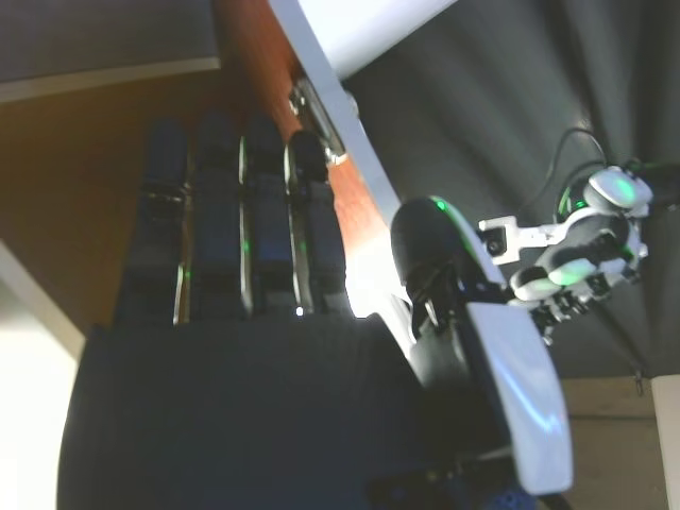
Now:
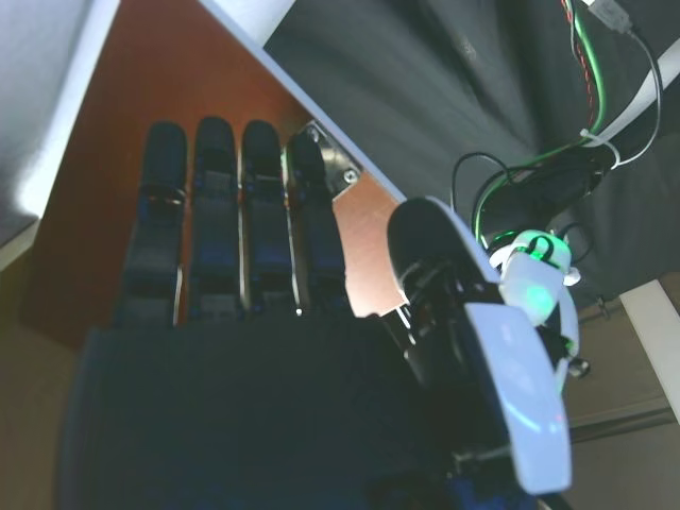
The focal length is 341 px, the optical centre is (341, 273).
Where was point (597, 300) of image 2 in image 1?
[636, 373]
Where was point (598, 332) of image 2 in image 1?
[615, 434]
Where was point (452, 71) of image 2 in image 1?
[576, 97]
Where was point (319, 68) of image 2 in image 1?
[458, 57]
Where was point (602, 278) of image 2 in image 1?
[647, 352]
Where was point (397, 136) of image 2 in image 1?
[503, 141]
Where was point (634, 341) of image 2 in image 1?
[650, 457]
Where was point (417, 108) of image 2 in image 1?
[530, 121]
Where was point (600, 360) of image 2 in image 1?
[606, 462]
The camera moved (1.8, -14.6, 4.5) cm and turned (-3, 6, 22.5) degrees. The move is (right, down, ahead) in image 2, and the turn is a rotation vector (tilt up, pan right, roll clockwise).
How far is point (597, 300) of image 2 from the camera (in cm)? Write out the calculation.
In image 1: (636, 373)
Lens distortion: too large to triangulate
Estimated depth ~ 85.8 cm
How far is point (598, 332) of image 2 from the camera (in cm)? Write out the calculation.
In image 1: (615, 434)
Lens distortion: too large to triangulate
Estimated depth ~ 181.4 cm
